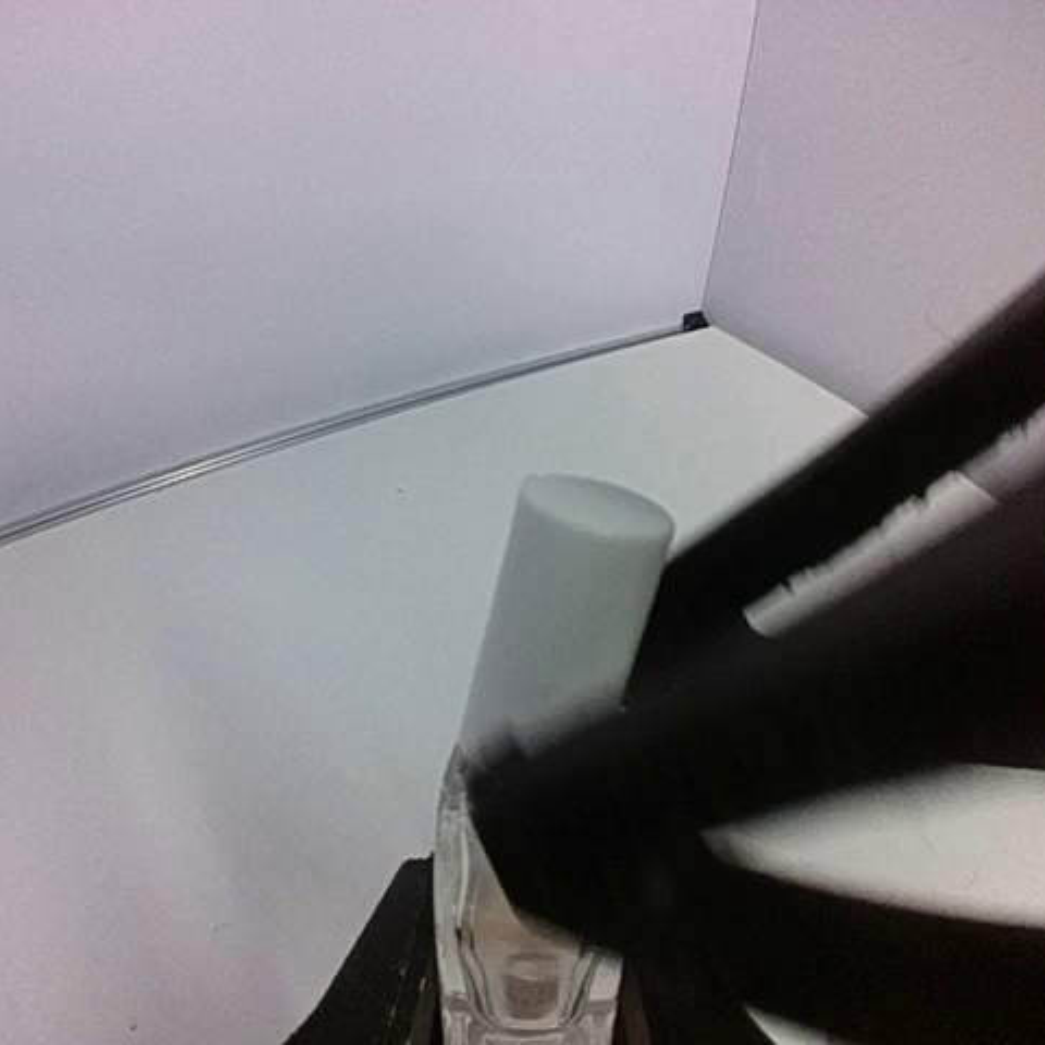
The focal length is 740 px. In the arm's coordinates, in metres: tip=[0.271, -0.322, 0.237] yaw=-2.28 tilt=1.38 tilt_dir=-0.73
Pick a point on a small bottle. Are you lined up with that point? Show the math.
Small bottle: at (586, 545)
Going straight down, the gripper lands at: (539, 884)
Gap right in the image ~ -0.002 m
Gap up in the image ~ 0.005 m
Image right, in the arm's axes = (cos(yaw), sin(yaw)) = (cos(-2.28), sin(-2.28)) = (-0.651, -0.759)
Image up, in the arm's axes = (-sin(yaw), cos(yaw)) = (0.759, -0.651)
Move = gap right * image right + gap up * image up = -0.002 * (-0.651, -0.759) + 0.005 * (0.759, -0.651) = (0.005, -0.002) m
Target = tip + move = (0.271, -0.322) + (0.005, -0.002) = (0.276, -0.324) m
Distance to move = sqrt(0.005**2 + (-0.002)**2) = 0.005 m
Lined up (within 0.02 m)? 0.005 < 0.02, so yes
